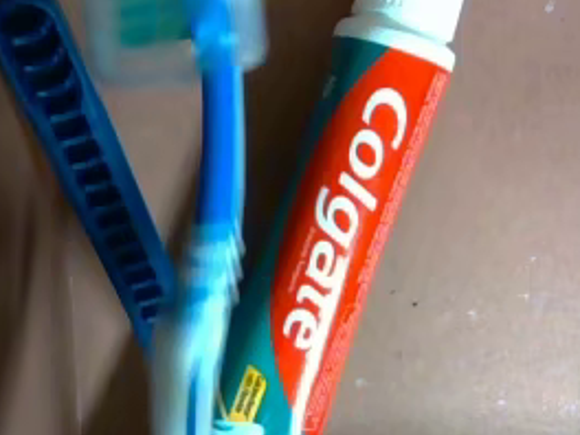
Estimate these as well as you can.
Now find how far the spot at (332,34) is from the spot at (400,58).
a. 2.2 cm
b. 1.0 cm
c. 0.5 cm
a.
Calculate the distance from the spot at (473,31) to the spot at (82,143).
a. 13.0 cm
b. 4.7 cm
c. 7.8 cm
c.
Of the two, the spot at (82,143) and the spot at (473,27), which is closest to the camera?
a. the spot at (82,143)
b. the spot at (473,27)
a.
What's the depth to the spot at (332,34)?
a. 14.3 cm
b. 6.7 cm
c. 3.1 cm
a.
please estimate depth for the spot at (67,286)
a. 8.1 cm
b. 14.7 cm
b.
Depth to the spot at (400,58), please.
a. 8.8 cm
b. 18.1 cm
c. 25.9 cm
d. 12.6 cm
d.
